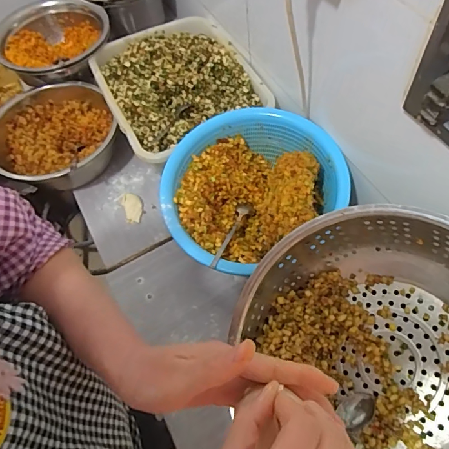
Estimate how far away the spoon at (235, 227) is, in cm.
69.0
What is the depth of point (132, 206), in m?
0.822
